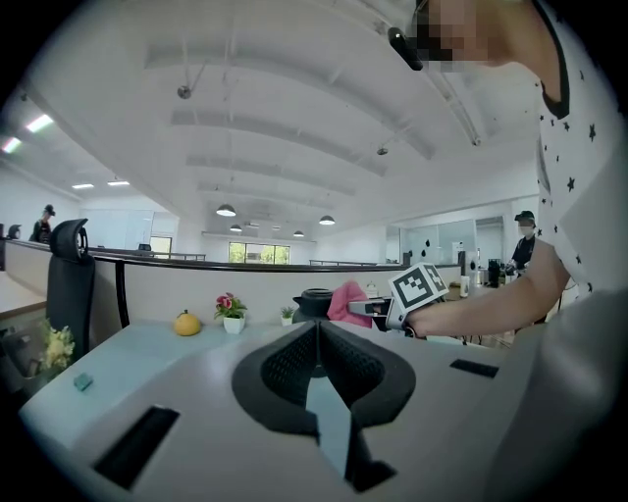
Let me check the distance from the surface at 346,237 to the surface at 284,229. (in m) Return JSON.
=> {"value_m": 2.58}
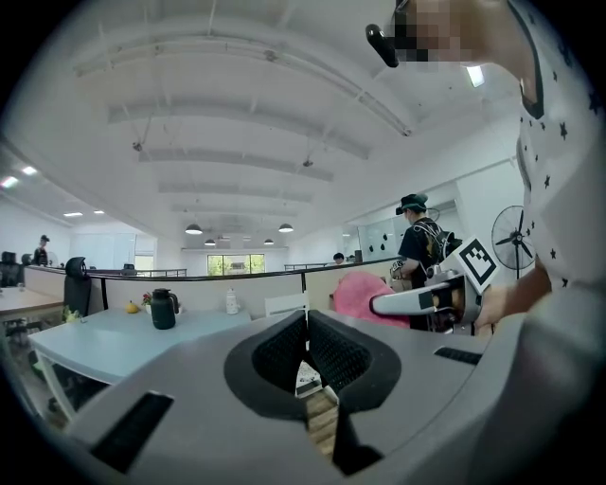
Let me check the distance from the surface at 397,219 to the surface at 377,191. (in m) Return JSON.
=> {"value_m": 1.80}
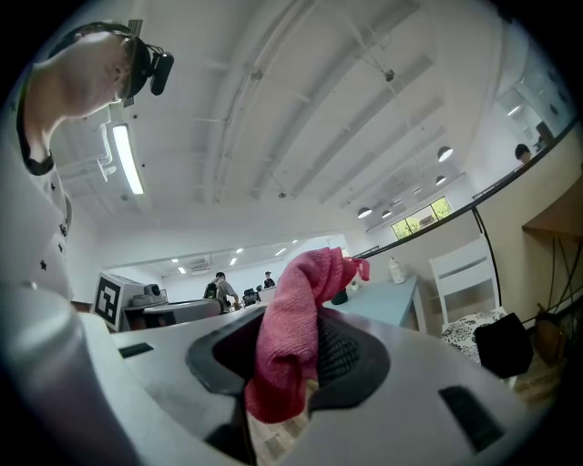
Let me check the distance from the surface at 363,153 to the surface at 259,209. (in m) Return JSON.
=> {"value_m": 3.65}
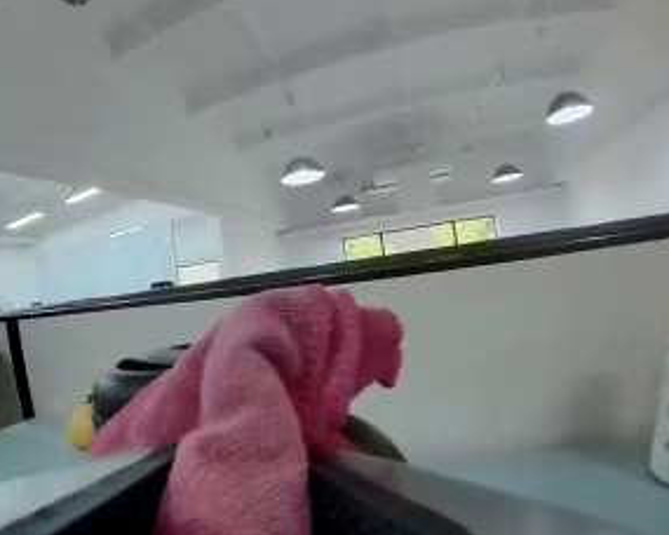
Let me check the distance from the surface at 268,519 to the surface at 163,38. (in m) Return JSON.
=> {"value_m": 4.11}
